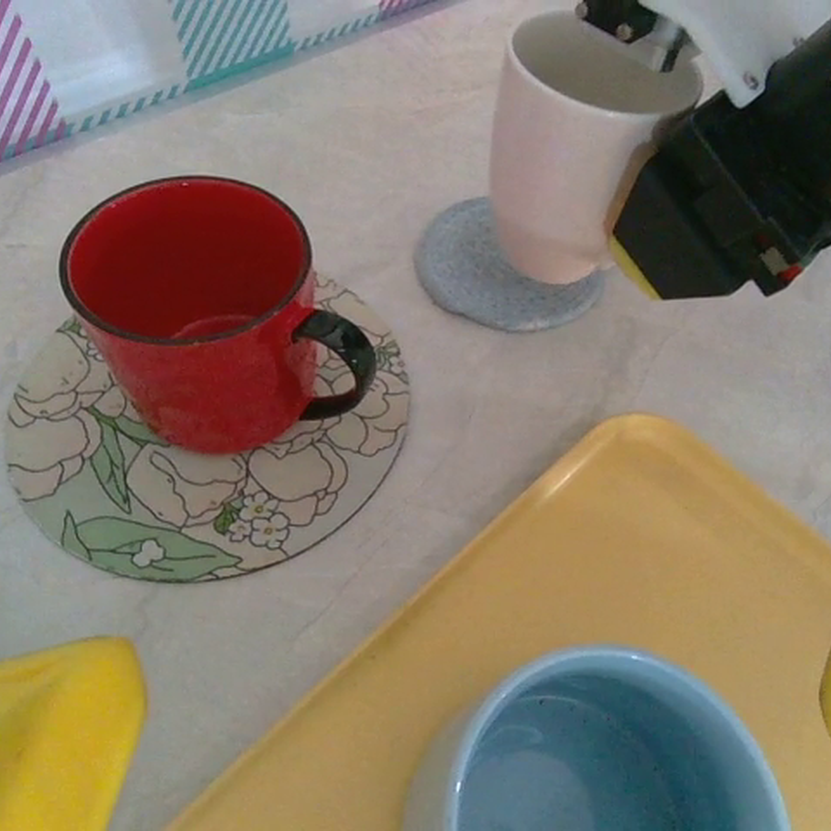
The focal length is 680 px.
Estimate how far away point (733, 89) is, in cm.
22.4
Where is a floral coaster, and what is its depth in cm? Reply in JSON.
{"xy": [146, 509], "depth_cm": 28.6}
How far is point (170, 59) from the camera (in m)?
0.450
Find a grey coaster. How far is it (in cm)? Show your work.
Pixel: (464, 272)
Opposite edges: (426, 230), (570, 320)
Span in pixels = √((570 − 426)² + (320 − 230)²) = 170 px
True span ≈ 10.0 cm
Distance from the camera = focal length × true span / span in pixels = 680 × 10.0 / 170 = 40.0 cm
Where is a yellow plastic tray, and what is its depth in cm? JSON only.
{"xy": [643, 544], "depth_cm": 30.4}
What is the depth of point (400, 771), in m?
0.243
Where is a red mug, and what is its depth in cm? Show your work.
Pixel: (187, 272)
Opposite edges: (140, 184), (282, 432)
Span in pixels = √((282 − 140)² + (432 − 184)²) = 286 px
True span ≈ 11.5 cm
Distance from the camera = focal length × true span / span in pixels = 680 × 11.5 / 286 = 27.3 cm
